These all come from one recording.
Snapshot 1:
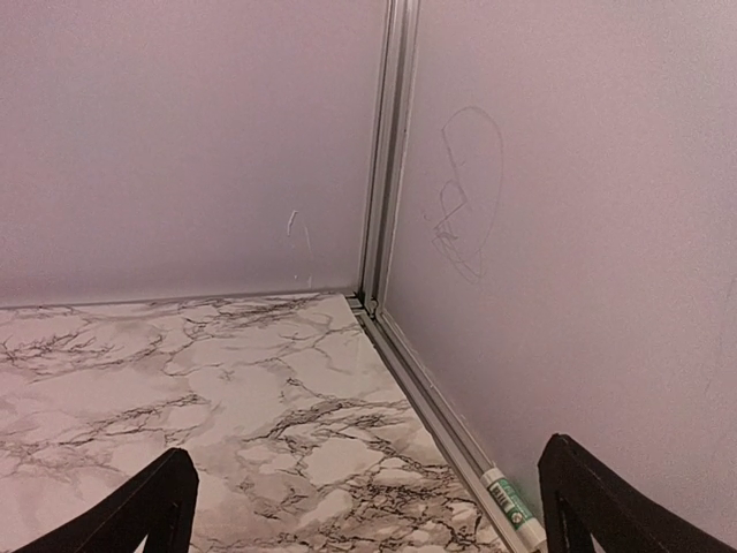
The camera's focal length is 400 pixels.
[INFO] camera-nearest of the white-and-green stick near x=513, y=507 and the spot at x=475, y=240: The white-and-green stick near x=513, y=507
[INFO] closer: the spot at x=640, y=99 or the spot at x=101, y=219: The spot at x=640, y=99
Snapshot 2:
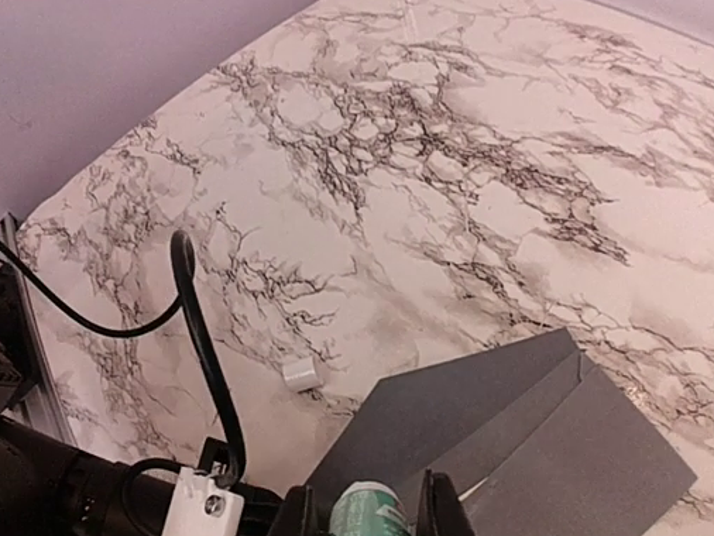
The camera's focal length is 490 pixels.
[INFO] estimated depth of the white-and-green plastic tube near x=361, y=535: 7.4 cm
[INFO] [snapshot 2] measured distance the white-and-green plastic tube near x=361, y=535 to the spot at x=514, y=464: 20.3 cm
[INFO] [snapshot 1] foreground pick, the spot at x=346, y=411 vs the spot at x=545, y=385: The spot at x=545, y=385
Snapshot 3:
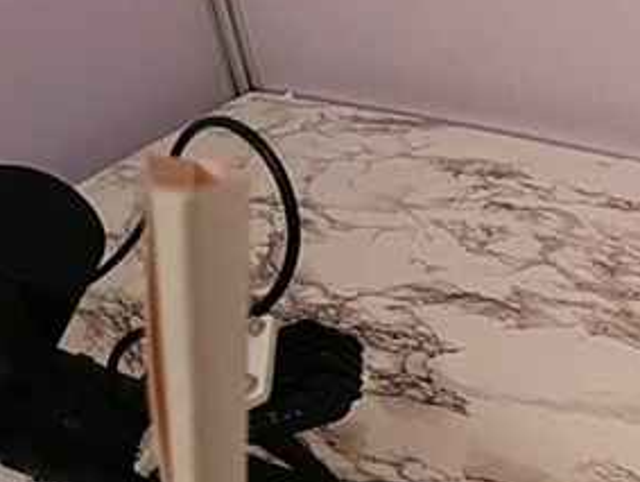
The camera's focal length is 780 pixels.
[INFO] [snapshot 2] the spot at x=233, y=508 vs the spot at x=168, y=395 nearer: The spot at x=233, y=508
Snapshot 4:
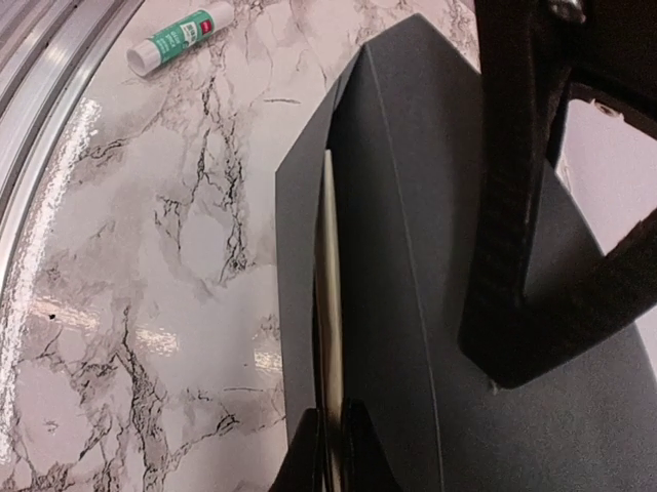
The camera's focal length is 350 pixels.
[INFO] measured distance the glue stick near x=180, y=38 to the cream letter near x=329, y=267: 17.9 cm
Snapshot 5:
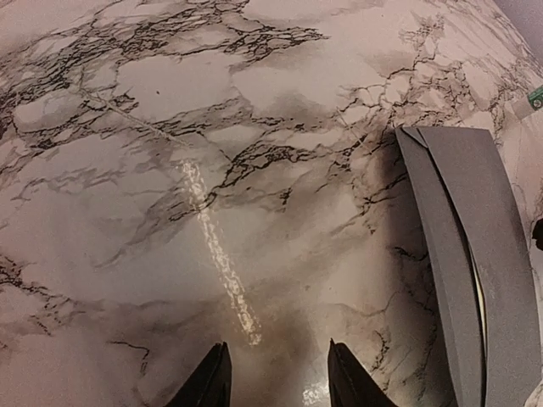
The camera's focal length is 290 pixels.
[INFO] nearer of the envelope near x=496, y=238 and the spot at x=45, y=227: The spot at x=45, y=227
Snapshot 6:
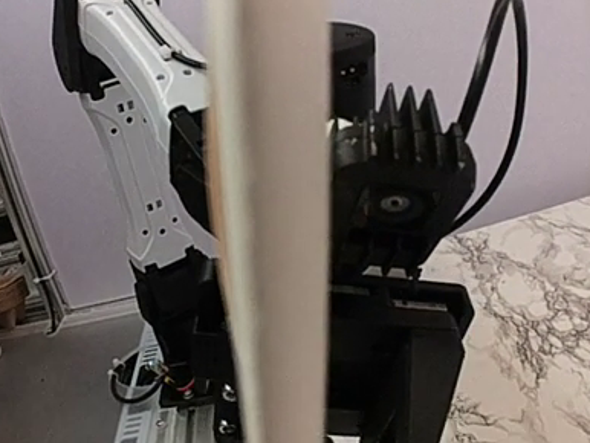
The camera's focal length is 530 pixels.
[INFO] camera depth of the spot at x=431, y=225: 14.4 cm
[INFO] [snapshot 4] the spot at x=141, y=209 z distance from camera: 16.8 cm
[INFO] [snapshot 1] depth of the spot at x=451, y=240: 38.3 cm
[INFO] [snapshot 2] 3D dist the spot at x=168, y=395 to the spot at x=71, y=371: 11.7 cm
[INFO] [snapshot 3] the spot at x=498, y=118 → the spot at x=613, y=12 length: 17.9 cm
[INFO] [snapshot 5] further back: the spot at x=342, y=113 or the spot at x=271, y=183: The spot at x=342, y=113
